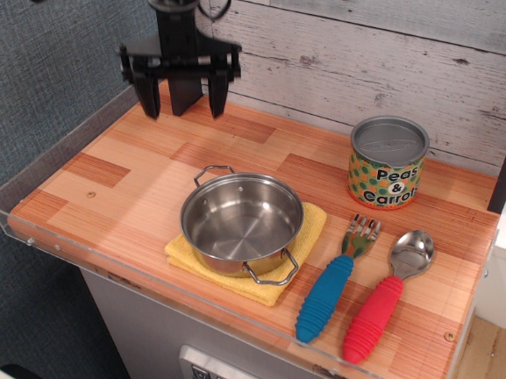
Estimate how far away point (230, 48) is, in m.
0.449
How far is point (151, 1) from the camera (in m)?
0.405
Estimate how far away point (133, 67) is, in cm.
44.7
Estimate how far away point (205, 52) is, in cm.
44.3
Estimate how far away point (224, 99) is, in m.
0.473
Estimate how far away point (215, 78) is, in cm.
45.4
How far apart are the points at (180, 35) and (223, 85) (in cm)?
5.7
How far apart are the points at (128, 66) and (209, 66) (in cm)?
6.8
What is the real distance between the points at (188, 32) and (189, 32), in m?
0.001
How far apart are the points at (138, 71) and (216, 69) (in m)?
0.065
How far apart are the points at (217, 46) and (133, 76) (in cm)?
7.4
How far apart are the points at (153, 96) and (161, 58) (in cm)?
3.8
